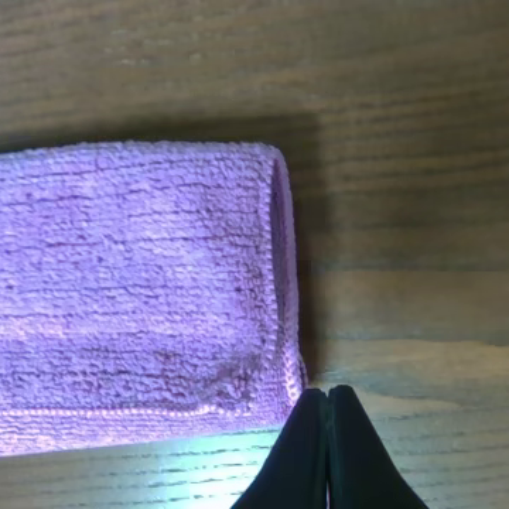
[request] Compute the distance along the gripper's forward axis from the finger tips to the purple cloth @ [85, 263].
A) 3.5 centimeters B) 11.1 centimeters C) 6.2 centimeters
[reply] C
[request] Give the two-axis move, ignoring depth, that centers the gripper on the purple cloth.
A) 7.7 centimeters left, 0.6 centimeters up B) 7.7 centimeters right, 0.6 centimeters up
[reply] A
